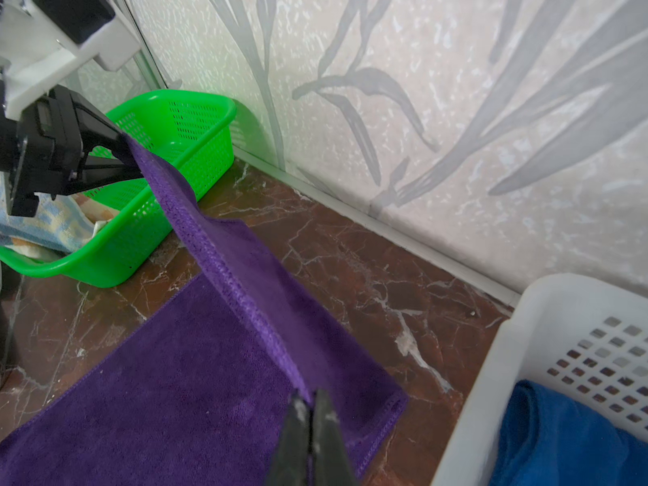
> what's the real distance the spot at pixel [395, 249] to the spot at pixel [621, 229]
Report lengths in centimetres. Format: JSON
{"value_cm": 19.7}
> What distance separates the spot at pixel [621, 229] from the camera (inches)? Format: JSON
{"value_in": 9.5}
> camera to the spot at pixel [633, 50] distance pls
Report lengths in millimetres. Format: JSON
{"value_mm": 180}
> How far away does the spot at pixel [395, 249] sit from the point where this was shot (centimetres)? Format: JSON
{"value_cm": 36.8}
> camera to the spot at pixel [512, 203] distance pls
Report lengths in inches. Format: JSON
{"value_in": 11.2}
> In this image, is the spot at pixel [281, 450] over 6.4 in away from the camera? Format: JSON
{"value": false}
